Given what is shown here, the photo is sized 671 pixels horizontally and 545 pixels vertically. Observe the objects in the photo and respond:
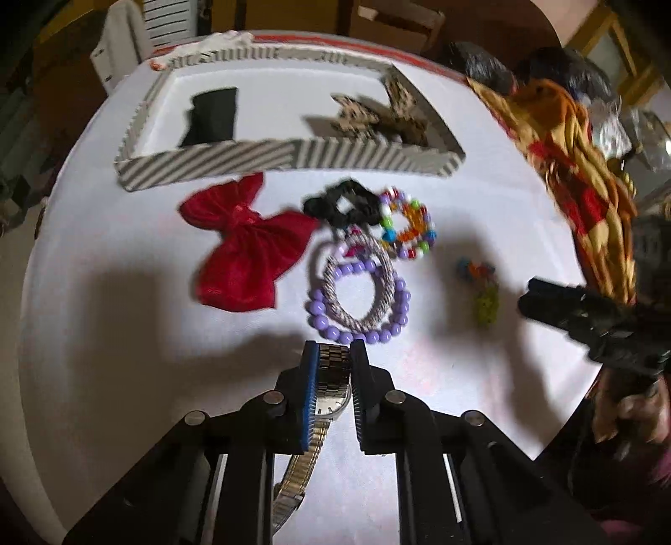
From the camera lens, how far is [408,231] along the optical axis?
206 mm

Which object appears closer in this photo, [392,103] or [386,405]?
[386,405]

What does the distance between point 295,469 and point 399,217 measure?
0.685ft

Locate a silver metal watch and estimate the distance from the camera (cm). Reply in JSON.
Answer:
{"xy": [330, 387], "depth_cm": 11.3}

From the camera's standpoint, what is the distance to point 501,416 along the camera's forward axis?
17.6 centimetres

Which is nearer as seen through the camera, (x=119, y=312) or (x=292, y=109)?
(x=119, y=312)

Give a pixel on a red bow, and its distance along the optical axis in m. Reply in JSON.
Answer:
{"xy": [248, 248], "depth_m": 0.149}

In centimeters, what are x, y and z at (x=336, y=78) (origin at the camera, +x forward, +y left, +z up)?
(28.5, 0.0, 29.1)

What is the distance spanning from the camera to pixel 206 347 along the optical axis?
0.463 ft

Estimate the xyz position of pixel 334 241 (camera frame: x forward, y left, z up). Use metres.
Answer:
(0.189, 0.001, 0.029)

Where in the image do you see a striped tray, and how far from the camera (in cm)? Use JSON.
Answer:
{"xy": [289, 161], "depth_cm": 19.1}

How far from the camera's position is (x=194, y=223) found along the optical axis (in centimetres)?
16.1

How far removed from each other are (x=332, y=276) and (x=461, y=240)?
0.142 meters

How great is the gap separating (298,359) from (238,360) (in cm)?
3.7

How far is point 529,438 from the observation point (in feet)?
0.576

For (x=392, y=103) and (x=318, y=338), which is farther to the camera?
(x=392, y=103)

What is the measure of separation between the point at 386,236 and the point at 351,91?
0.244 metres

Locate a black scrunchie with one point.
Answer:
[342, 204]

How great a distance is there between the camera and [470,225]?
241 millimetres

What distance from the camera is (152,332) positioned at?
13.3 centimetres

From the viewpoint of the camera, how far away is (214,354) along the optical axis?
5.56 inches
